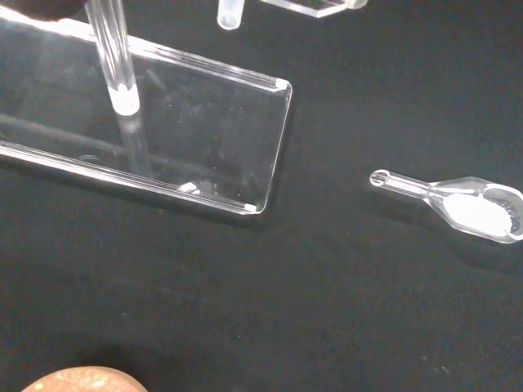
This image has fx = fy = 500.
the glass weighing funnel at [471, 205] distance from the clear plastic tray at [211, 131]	175 millimeters
